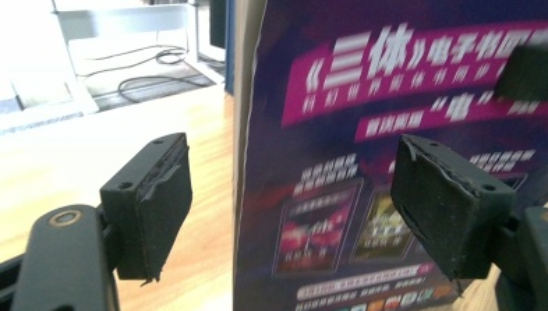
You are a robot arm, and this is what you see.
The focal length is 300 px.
Find the distance between the point at 94,234 and the camera. A rough figure will do. Say it as you would aloud.
=> six centimetres
Of the point at 209,221 and the cover near 368,130, which lies nearer to the camera?
=> the cover near 368,130
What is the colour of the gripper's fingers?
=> Black
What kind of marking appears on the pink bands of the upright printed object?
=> White Chinese characters
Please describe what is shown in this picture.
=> A black two-fingered gripper is positioned around an upright printed box or panel with Chinese text on a wooden surface, with cables and a pale frame in the background.
Judging from the image, how far is the point at 209,221 from the cover near 368,130? A rough figure will do. Say it as you would aloud.
=> twenty-one centimetres
